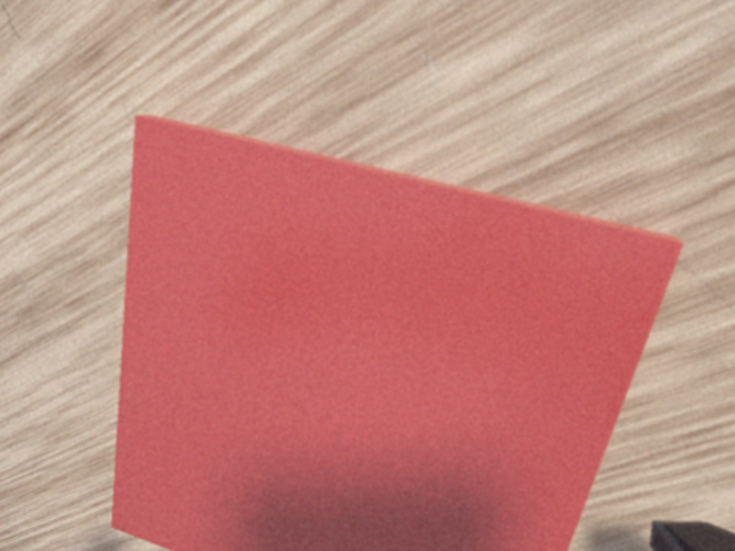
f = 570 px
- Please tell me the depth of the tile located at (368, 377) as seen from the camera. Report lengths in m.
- approximately 0.118 metres
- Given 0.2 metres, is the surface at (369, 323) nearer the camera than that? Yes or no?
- yes
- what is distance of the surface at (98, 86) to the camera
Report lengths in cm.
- approximately 12.1 centimetres
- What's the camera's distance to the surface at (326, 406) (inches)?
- approximately 4.8 inches
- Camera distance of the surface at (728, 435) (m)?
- approximately 0.107 metres
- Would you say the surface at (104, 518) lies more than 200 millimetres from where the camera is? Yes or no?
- no
